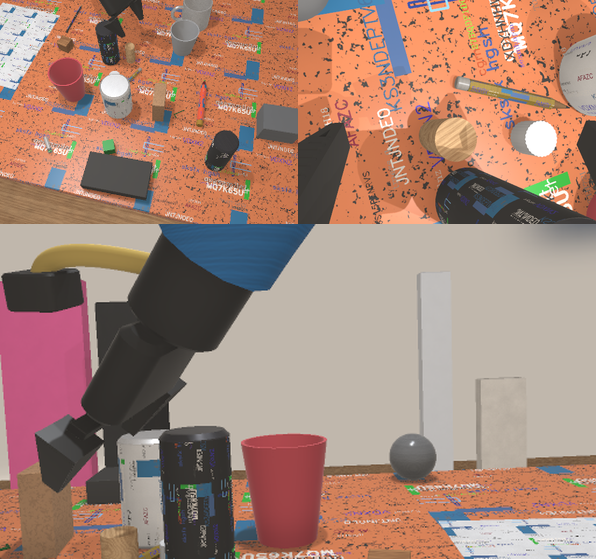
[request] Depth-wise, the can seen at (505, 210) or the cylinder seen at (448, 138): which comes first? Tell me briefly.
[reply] That would be the can.
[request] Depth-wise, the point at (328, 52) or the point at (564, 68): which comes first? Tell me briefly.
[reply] That would be the point at (328, 52).
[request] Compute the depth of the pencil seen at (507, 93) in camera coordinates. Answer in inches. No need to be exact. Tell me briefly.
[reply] Looks like 9 inches.
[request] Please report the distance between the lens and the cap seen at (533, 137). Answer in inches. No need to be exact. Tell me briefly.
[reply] About 9 inches from the camera.
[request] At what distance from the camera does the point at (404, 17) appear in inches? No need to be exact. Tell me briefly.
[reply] Roughly 9 inches from the viewpoint.
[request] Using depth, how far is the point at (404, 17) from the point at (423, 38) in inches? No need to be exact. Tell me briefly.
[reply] My estimate is 1 inch.
